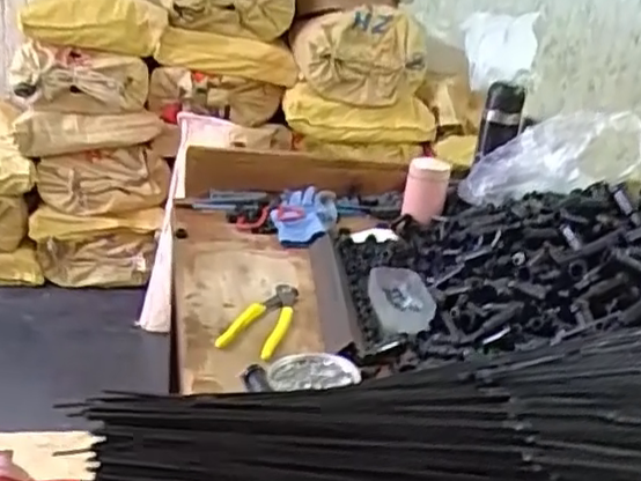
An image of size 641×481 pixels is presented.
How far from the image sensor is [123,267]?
235.1 cm

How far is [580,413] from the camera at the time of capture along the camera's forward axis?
1.829 ft

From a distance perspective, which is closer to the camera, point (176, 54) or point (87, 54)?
point (87, 54)

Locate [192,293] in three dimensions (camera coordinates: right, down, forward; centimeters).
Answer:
(-15.4, 6.4, 91.1)

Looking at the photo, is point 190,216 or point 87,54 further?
point 87,54

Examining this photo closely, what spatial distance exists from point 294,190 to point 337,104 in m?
1.04

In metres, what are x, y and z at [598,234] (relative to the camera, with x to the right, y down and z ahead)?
(0.338, -0.008, 0.911)

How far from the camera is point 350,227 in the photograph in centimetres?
116.2

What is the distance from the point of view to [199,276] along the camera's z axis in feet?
3.17

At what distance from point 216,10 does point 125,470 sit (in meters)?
1.91

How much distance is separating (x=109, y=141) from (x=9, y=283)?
1.742 ft

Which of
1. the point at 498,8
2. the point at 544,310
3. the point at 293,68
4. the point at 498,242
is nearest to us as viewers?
the point at 544,310

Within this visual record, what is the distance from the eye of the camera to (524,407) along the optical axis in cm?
56.0

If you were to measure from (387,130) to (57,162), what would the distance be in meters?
0.98

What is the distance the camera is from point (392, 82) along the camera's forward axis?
2.19 metres

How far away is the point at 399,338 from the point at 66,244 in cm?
171.8

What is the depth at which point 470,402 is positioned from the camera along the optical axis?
0.56m

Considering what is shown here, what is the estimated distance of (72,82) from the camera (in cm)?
215.2

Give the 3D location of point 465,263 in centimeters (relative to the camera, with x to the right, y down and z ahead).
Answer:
(18.5, 2.9, 95.9)

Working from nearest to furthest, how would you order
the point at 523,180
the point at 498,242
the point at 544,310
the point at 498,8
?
the point at 544,310, the point at 498,242, the point at 523,180, the point at 498,8

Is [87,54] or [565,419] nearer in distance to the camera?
[565,419]

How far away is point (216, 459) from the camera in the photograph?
0.52 m

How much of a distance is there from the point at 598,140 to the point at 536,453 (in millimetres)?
631
